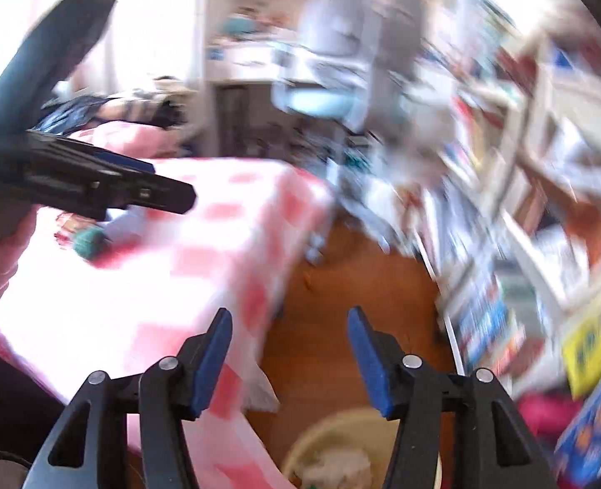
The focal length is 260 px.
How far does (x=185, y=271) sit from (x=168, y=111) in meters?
0.961

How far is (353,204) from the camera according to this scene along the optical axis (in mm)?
948

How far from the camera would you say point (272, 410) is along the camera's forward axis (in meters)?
0.459

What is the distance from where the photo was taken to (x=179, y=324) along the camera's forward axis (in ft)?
0.562

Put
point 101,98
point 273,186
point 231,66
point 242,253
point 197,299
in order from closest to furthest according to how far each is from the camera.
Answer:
point 197,299, point 242,253, point 273,186, point 101,98, point 231,66

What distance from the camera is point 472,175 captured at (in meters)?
0.508

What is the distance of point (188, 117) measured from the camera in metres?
1.007

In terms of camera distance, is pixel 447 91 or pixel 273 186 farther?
pixel 447 91

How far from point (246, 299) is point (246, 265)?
0.120 feet

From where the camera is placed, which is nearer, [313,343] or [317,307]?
[313,343]

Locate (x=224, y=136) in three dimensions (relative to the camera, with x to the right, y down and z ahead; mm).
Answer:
(-421, -614, 1312)

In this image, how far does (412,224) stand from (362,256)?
21.7 centimetres

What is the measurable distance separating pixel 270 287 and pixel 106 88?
154.7 centimetres

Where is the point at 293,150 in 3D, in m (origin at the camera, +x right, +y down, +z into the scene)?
(-0.040, -0.536, 1.400)

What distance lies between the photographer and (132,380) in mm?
64

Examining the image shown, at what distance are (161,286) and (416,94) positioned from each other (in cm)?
100.7

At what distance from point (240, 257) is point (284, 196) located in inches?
6.77

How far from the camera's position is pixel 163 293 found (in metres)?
0.197

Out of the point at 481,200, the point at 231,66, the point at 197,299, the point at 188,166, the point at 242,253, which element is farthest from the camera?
the point at 231,66

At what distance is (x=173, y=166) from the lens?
1.471 feet

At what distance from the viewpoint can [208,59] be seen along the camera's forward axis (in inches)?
36.15

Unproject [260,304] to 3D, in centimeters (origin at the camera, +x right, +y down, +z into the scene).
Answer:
(-4.0, 6.2, 25.5)
